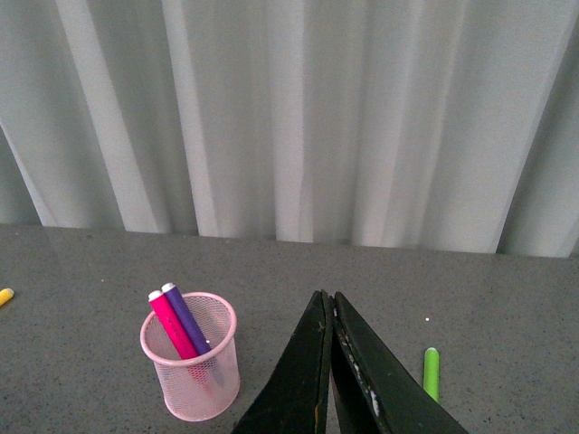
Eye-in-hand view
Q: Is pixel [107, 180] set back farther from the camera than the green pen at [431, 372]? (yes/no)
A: yes
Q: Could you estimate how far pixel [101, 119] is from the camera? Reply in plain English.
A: I'd estimate 550 millimetres.
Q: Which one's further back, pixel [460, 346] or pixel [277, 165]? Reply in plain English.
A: Pixel [277, 165], it's more distant.
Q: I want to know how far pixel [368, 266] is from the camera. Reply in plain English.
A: Pixel [368, 266] sits about 575 millimetres away.
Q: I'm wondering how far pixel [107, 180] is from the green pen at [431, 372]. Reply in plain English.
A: I'd say 607 millimetres.
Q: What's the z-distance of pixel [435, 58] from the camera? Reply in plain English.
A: Depth: 477 millimetres.
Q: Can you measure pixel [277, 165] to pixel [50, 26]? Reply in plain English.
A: approx 381 millimetres
